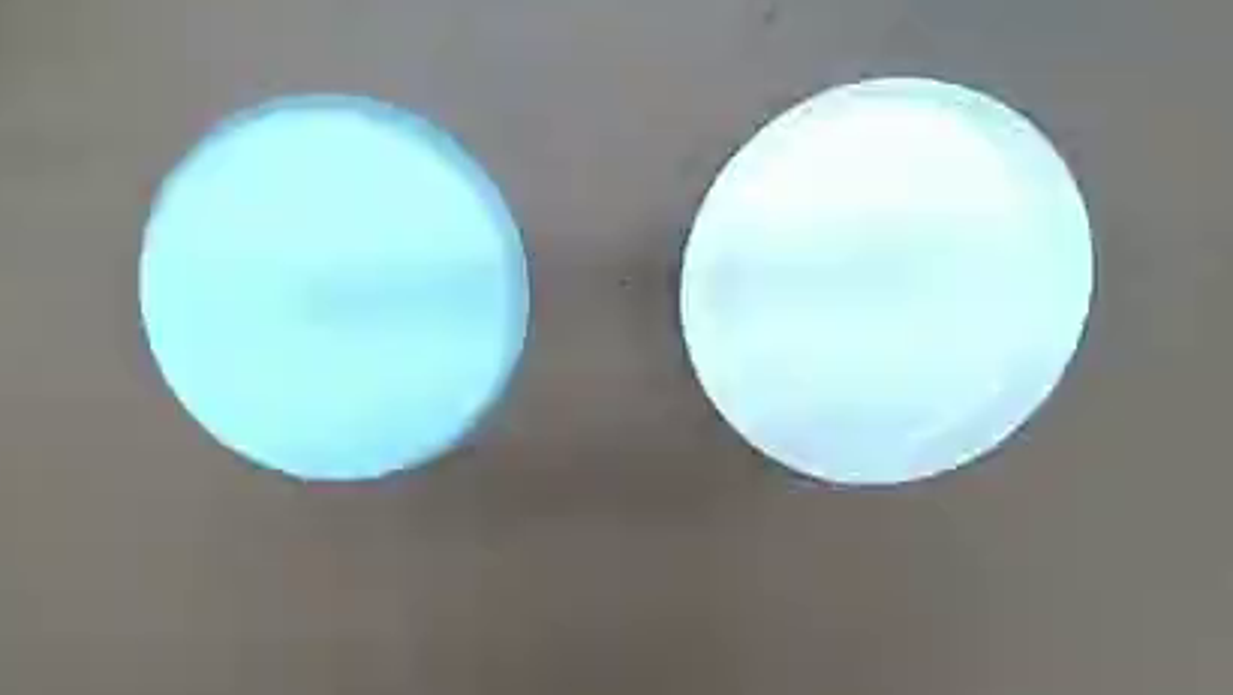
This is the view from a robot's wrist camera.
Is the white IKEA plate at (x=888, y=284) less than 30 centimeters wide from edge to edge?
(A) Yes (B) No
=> (A) Yes
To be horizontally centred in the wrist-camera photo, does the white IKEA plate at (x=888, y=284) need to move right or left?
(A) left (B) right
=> (A) left
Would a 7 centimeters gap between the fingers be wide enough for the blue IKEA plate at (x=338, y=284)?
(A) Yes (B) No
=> (B) No
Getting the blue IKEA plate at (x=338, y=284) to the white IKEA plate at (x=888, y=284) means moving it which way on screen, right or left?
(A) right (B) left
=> (A) right
